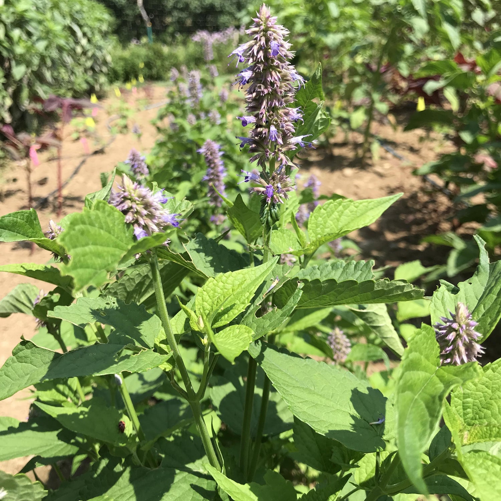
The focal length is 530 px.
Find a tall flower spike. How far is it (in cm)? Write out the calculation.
Pixel: (269, 90)
Edges: (263, 4), (281, 165)
Span in the image = sqrt((281 - 263)**2 + (165 - 4)**2) = 162 px
Actual span ~ 9.8 cm
Distance from the camera = focal length * actual span / span in the image = 530 * 9.8 / 162 = 32.1 cm
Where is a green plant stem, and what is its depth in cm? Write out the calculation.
Pixel: (181, 364)
Edges: (153, 251), (217, 469)
Span in the image = sqrt((217 - 153)**2 + (469 - 251)**2) = 227 px
Actual span ~ 13.2 cm
Distance from the camera = focal length * actual span / span in the image = 530 * 13.2 / 227 = 30.8 cm
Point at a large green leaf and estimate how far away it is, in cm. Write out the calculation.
Pixel: (423, 397)
Edges: (412, 482), (433, 330)
Span in the image = sqrt((433 - 412)**2 + (482 - 330)**2) = 153 px
Actual span ~ 6.7 cm
Distance from the camera = focal length * actual span / span in the image = 530 * 6.7 / 153 = 23.2 cm
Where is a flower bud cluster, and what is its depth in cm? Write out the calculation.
Pixel: (142, 208)
Edges: (117, 188), (176, 227)
Span in the image = sqrt((176 - 117)**2 + (227 - 188)**2) = 71 px
Actual span ~ 3.6 cm
Distance from the camera = focal length * actual span / span in the image = 530 * 3.6 / 71 = 26.9 cm
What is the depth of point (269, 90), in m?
0.314
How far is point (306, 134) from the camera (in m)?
0.341
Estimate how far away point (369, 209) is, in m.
0.351
